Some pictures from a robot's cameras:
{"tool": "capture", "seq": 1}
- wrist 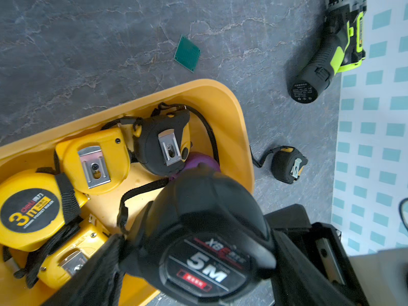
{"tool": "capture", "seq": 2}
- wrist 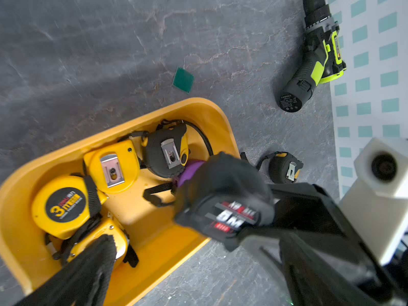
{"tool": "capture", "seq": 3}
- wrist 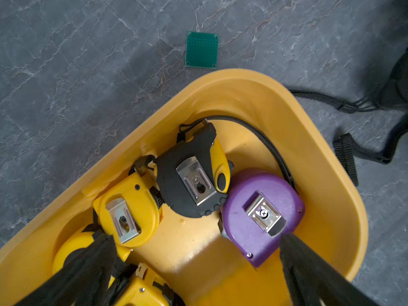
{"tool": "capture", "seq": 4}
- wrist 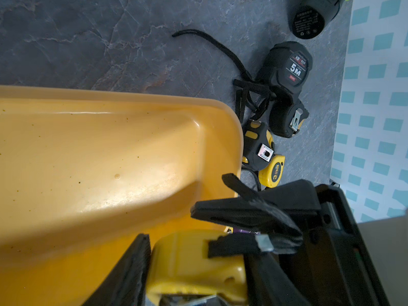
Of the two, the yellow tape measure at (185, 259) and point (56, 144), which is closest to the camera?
the yellow tape measure at (185, 259)
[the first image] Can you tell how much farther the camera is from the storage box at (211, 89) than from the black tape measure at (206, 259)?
around 9.1 centimeters
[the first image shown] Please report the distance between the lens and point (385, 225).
around 49.9 centimeters
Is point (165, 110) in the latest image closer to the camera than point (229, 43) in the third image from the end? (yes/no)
yes
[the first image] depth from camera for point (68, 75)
around 14.9 centimeters
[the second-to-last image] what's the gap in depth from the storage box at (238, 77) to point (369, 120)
around 7.6 centimeters
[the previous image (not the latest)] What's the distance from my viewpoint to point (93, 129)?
around 15.8 centimeters
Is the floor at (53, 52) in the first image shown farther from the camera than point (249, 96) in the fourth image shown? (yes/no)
no
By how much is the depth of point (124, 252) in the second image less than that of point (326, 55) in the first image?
10.4 centimeters
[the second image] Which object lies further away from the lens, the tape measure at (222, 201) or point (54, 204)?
point (54, 204)
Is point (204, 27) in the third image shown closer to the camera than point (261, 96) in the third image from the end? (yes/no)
yes
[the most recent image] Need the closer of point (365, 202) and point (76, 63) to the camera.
point (76, 63)
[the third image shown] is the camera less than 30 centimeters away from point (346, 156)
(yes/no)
yes
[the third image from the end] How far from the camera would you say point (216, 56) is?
around 29.2 centimeters
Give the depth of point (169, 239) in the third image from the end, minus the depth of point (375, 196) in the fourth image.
-27.3 centimeters
